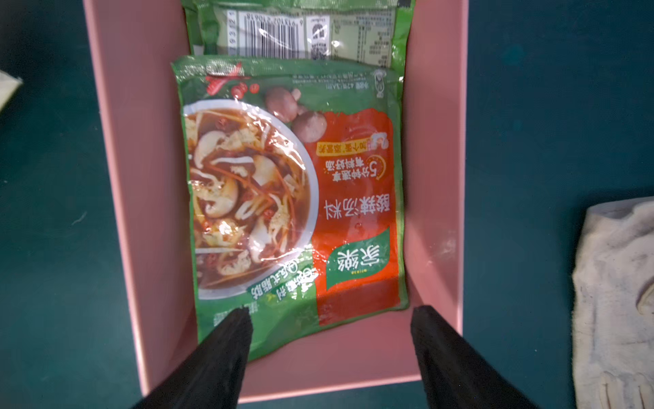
fingertips to the green packet near column 291, row 126 along approach axis ... 8cm
fingertips to the pink tray near column 137, row 31 along approach axis ... 7cm
the green packet near column 291, row 126 lateral position vs fingertips ... 3cm to the left
left/right shift for the pink tray near column 137, row 31 ... 10cm to the left
the pink tray near column 137, row 31 vert. offset from the gripper's centerline, wrist cam ... 11cm up
